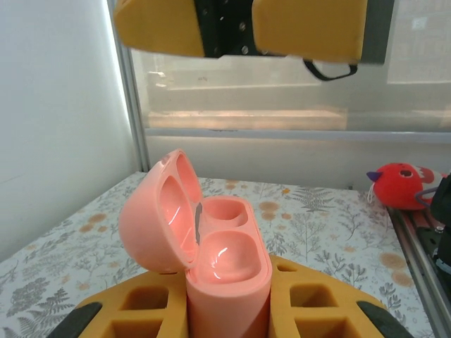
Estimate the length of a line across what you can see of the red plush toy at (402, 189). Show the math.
Actual size: about 9.7 cm
Edges: (398, 208), (409, 164)
Size in the image = sqrt((409 - 398)^2 + (208 - 164)^2) = 45 px
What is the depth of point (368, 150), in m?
0.747
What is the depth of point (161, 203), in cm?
7.3
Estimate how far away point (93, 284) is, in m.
0.453
